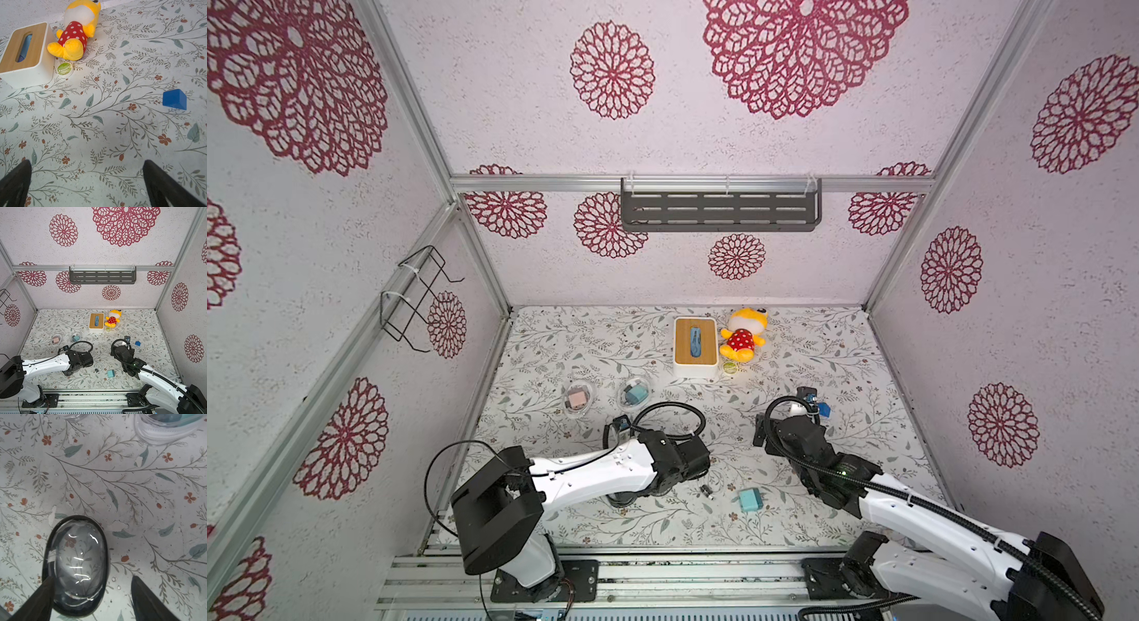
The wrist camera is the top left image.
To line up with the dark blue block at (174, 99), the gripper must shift right.
